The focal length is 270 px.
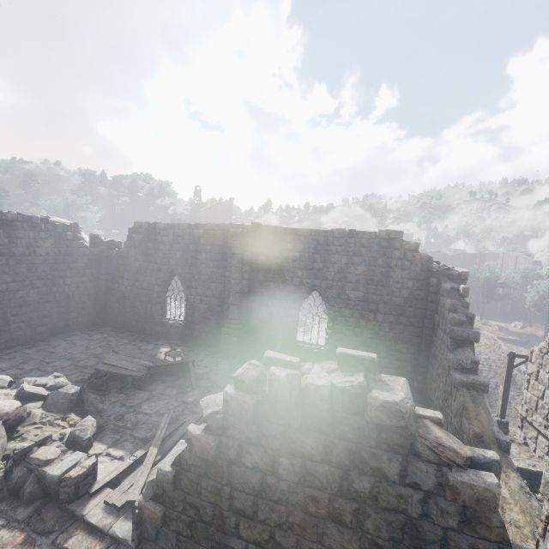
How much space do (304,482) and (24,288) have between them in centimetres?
1642

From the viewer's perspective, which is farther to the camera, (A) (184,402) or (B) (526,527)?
(A) (184,402)

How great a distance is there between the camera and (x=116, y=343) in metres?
15.2

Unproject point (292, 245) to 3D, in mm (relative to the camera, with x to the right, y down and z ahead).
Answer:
(878, -1435, 13711)

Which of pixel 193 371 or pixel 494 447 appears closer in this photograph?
pixel 494 447

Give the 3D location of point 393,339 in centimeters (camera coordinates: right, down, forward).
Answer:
(541, 295, 1251)

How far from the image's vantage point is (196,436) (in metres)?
4.43

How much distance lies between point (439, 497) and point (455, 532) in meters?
0.45

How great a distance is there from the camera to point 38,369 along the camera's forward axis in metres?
11.7

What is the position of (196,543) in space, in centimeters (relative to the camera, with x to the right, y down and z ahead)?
(-134, 458, 467)

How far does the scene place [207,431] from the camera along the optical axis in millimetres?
4430

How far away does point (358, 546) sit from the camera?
12.5ft

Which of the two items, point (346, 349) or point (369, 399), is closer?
point (369, 399)

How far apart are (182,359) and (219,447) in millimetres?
9103

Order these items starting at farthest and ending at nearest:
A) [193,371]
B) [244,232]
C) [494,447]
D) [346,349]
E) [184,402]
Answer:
[244,232] → [193,371] → [184,402] → [494,447] → [346,349]

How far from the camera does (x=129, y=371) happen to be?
1120 centimetres

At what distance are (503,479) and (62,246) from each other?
20.0 m

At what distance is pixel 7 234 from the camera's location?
12906 mm

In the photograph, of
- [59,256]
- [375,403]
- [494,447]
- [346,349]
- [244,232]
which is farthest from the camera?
[59,256]

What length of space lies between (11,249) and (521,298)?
61.4 meters

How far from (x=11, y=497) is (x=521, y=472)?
52.3ft

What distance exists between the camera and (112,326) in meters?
17.7

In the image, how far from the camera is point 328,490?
388 centimetres
